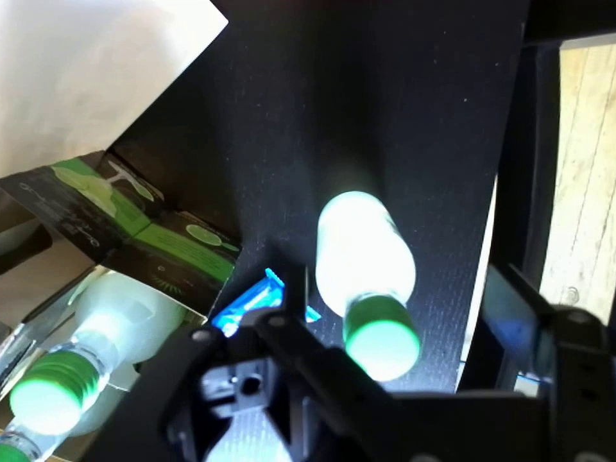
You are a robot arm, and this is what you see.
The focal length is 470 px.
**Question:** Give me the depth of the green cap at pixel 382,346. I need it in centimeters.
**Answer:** Its depth is about 16.1 cm.

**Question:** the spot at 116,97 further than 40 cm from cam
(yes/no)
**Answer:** No

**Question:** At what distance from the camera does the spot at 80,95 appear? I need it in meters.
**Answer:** Depth: 0.292 m.

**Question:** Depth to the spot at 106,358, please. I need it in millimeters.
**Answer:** Approximately 196 mm.

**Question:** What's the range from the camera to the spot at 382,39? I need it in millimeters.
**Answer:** Maybe 288 mm.

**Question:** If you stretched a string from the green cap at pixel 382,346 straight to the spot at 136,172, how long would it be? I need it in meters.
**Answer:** About 0.223 m, straight-line.

